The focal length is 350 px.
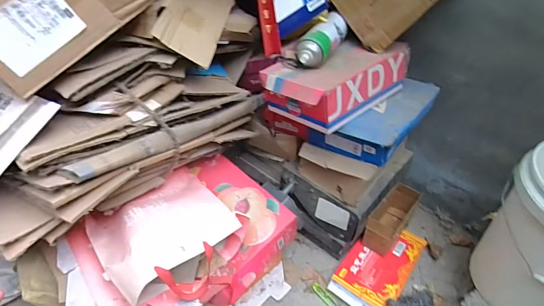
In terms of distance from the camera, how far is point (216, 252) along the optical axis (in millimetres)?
874

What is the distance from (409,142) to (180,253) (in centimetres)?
84.8

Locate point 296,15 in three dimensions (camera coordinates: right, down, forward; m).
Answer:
(0.066, -0.374, 0.957)

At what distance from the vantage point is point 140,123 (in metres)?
0.764

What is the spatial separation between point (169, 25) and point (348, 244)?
2.520 feet

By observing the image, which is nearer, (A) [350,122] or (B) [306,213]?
(A) [350,122]

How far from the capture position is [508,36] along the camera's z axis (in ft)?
2.815

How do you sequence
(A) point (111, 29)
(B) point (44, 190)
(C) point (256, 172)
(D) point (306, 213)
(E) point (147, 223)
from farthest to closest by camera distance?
(C) point (256, 172) → (D) point (306, 213) → (E) point (147, 223) → (A) point (111, 29) → (B) point (44, 190)

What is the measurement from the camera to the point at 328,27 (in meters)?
0.944

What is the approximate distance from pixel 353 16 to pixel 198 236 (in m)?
0.707

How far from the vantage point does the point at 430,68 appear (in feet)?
3.460

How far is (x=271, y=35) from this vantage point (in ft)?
3.138

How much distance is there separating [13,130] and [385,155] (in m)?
0.798

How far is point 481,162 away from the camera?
1041mm

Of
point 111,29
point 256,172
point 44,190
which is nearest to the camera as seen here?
point 44,190

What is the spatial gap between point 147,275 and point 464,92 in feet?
3.118

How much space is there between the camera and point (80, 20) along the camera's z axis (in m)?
0.673

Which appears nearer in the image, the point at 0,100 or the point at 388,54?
the point at 0,100

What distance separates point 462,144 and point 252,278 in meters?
0.741

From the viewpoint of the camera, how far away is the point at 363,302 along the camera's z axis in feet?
3.213

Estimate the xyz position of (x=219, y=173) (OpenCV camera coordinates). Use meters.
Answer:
(-0.155, 0.060, 1.046)

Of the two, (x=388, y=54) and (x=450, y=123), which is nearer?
(x=388, y=54)

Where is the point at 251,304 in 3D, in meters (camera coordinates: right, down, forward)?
(-0.057, 0.418, 0.970)
